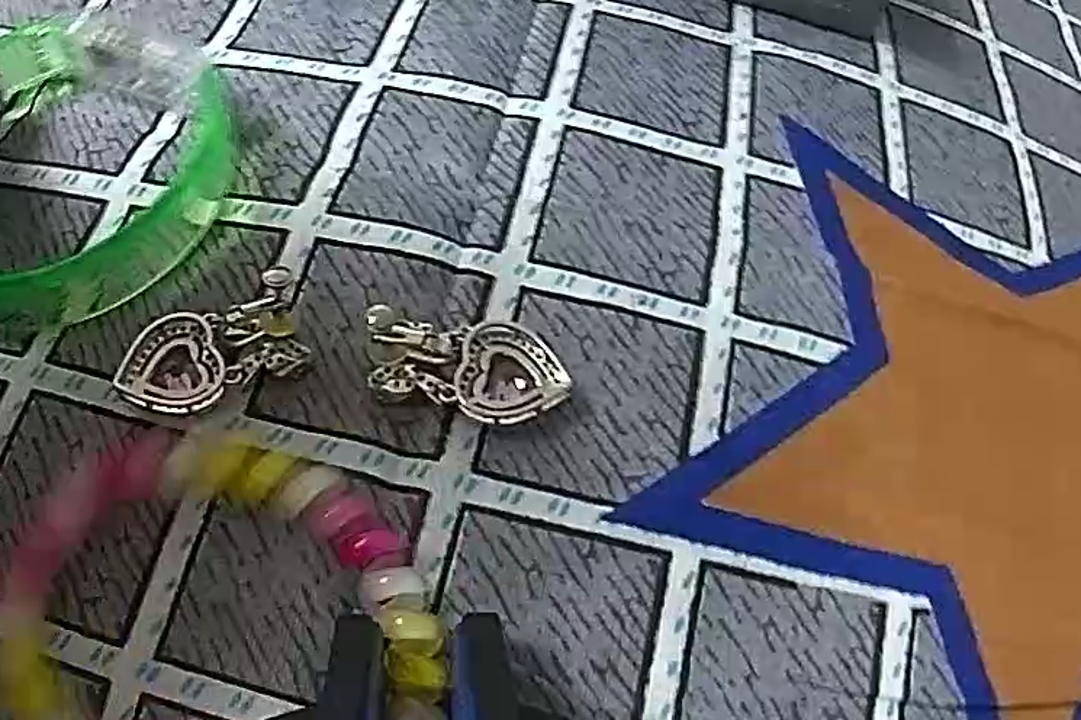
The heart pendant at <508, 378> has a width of 2 centimeters.
